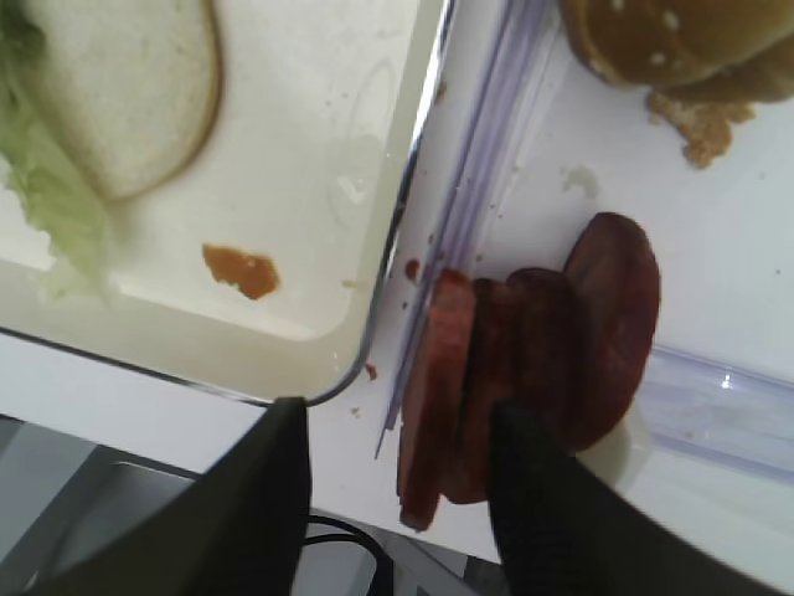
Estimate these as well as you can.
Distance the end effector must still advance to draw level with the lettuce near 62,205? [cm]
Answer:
5.9 centimetres
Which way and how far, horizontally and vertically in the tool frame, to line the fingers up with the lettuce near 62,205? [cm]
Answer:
8.8 centimetres to the left, then 3.3 centimetres up
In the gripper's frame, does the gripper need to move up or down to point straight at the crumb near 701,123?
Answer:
up
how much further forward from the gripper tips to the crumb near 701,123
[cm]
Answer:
6.6 centimetres
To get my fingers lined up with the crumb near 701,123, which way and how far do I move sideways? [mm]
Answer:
80 millimetres to the right
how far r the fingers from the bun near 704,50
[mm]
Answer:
85 millimetres
